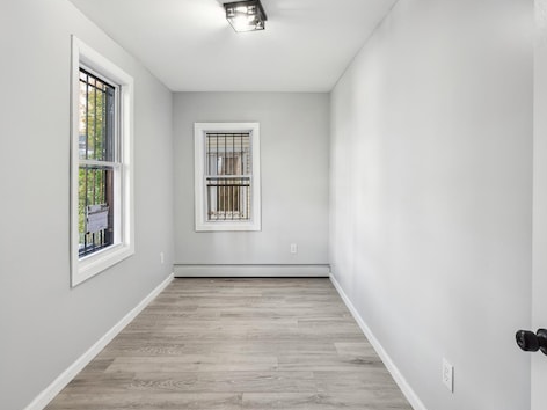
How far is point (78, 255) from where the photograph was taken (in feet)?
8.17

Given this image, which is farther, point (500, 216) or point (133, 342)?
point (133, 342)

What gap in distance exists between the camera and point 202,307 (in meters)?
3.75

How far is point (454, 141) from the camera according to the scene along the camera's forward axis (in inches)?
63.9

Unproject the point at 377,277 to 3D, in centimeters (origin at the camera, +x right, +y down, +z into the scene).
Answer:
(79, 55, 279)

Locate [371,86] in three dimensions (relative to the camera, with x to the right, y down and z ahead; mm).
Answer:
(781, -948, 2902)

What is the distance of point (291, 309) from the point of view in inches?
145

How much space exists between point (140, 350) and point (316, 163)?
3.13 metres

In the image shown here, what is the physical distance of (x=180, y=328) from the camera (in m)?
3.22

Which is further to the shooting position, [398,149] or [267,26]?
[267,26]

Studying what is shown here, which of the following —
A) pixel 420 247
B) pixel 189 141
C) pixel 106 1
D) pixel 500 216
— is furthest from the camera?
pixel 189 141

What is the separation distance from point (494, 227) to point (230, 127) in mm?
3920

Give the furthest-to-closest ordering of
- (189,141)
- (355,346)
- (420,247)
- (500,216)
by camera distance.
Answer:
1. (189,141)
2. (355,346)
3. (420,247)
4. (500,216)

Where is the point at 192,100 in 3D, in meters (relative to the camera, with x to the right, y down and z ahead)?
(-1.07, -1.39, 4.81)

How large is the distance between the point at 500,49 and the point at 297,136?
3.63 metres

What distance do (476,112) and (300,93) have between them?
3606mm

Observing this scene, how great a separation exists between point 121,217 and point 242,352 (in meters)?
1.64

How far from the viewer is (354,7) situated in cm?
245

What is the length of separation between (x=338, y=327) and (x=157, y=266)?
85.2 inches

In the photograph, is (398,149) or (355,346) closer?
(398,149)

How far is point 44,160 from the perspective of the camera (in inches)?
83.1

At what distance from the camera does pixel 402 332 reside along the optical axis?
2.26 m

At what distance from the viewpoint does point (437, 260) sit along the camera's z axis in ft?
5.90
